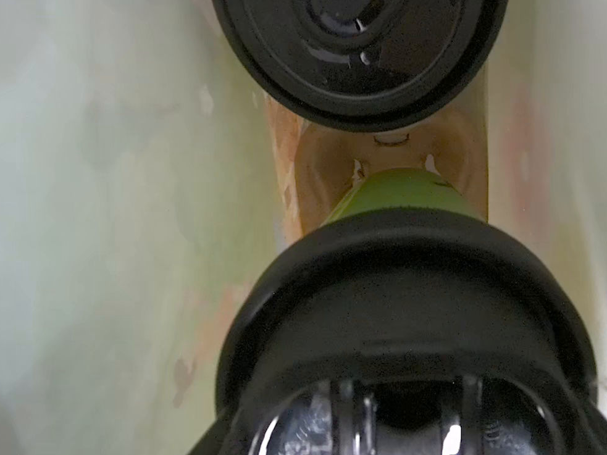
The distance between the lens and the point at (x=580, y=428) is 8 cm.
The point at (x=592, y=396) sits 8 cm from the camera.
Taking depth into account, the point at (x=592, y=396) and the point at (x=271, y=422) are 7 cm apart.
